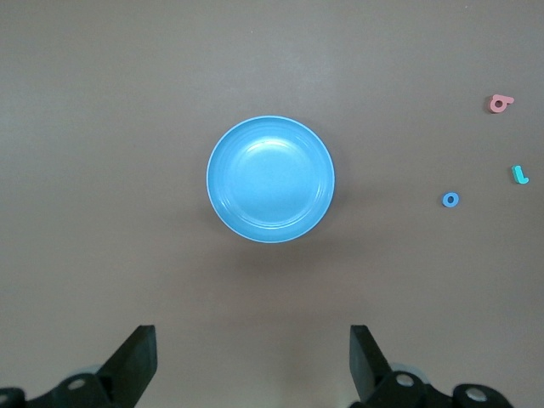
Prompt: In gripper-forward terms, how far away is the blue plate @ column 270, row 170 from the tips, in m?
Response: 0.365 m

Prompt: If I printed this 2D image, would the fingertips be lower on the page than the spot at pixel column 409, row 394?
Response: no

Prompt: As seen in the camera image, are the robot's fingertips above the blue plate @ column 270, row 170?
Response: no

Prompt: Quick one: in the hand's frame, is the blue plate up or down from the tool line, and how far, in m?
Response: 0.089 m up

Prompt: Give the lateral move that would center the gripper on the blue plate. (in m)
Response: 0.003 m to the right

